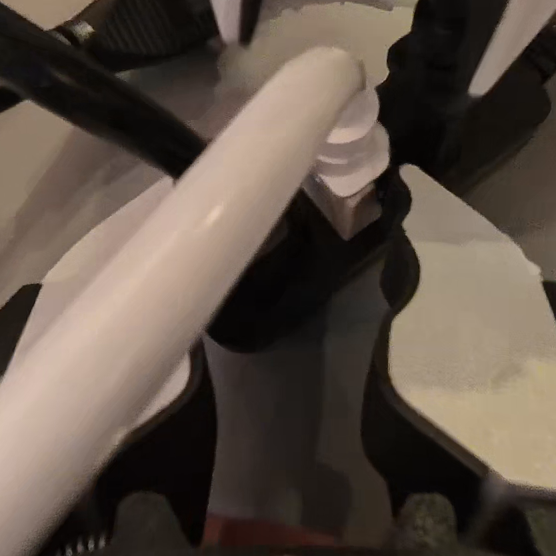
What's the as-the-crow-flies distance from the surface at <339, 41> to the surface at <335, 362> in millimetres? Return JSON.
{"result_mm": 111}
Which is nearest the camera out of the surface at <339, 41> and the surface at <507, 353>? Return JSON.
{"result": "surface at <507, 353>"}
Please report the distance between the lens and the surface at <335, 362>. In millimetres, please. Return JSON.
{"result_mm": 160}
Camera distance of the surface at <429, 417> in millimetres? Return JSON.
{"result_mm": 70}
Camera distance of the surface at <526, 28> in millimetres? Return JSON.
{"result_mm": 81}
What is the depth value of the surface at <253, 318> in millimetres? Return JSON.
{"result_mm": 144}
